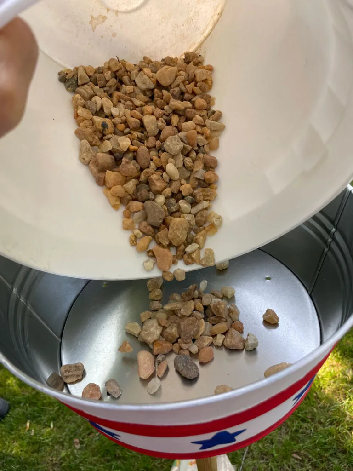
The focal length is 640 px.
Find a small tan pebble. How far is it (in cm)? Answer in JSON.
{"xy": [178, 231], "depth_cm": 56.7}
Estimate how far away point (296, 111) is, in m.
0.53
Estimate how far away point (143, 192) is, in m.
0.58
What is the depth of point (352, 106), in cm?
48.9
